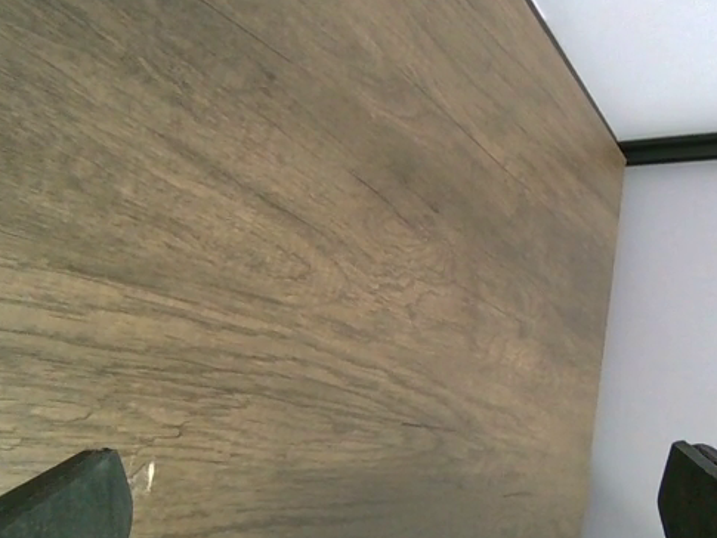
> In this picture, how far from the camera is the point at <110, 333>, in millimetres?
About 246 millimetres from the camera.
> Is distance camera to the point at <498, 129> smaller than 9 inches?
no
